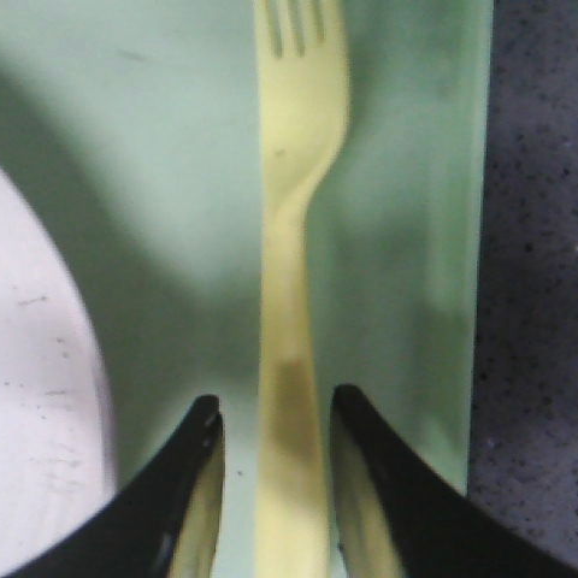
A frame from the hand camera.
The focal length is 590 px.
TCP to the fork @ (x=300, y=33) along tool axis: 55 mm
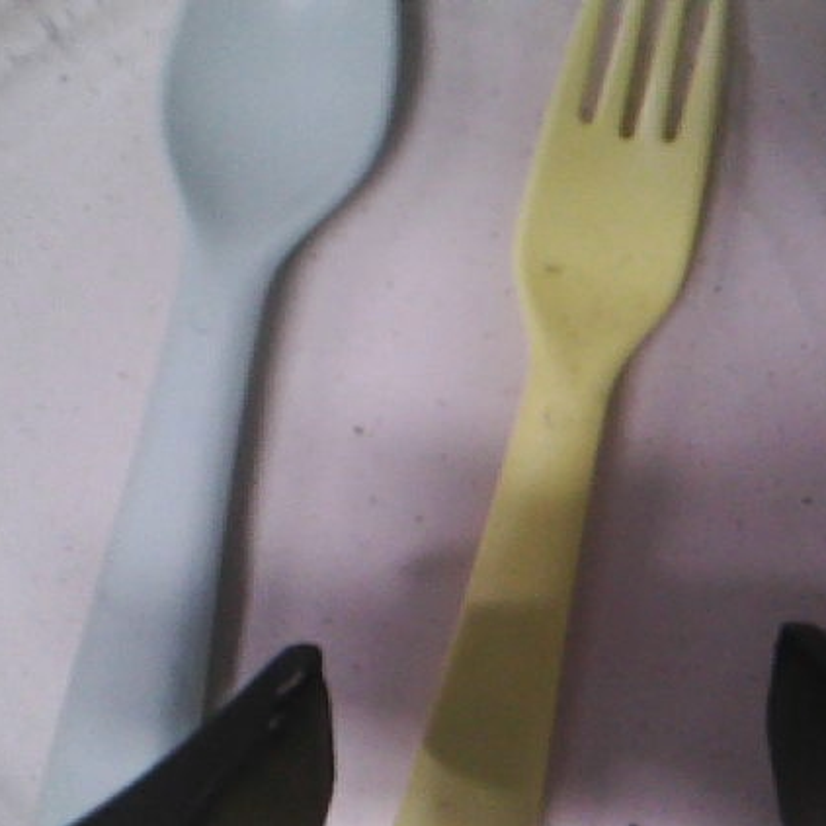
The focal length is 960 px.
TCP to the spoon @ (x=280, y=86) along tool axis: 44 mm
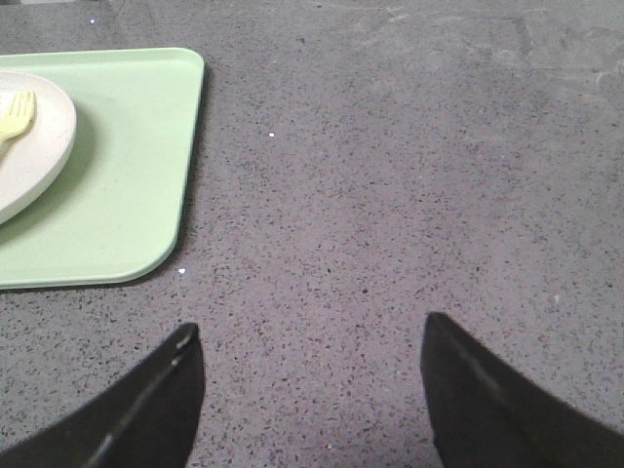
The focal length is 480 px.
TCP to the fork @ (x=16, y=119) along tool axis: 310 mm
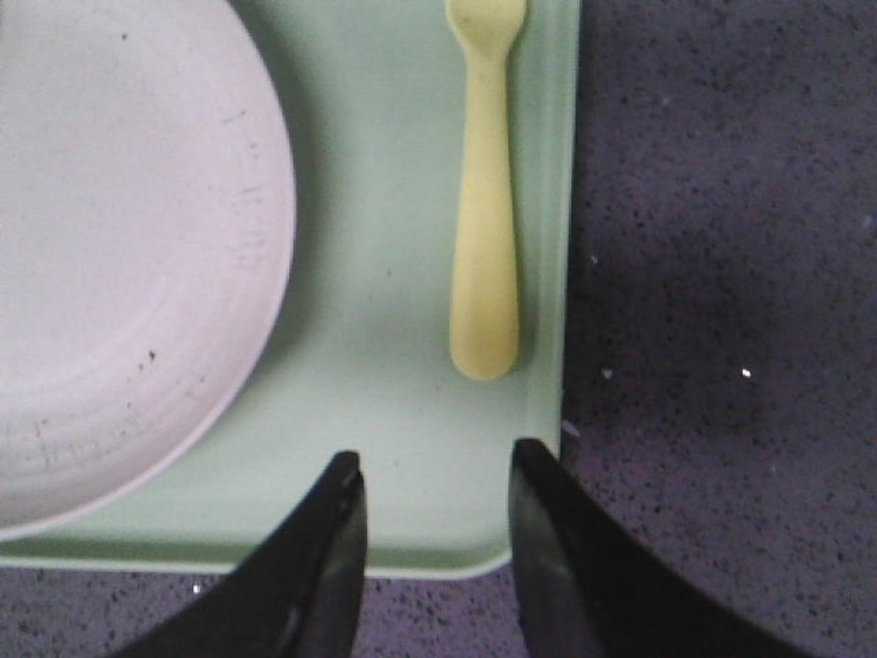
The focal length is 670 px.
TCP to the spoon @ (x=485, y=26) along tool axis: 134 mm
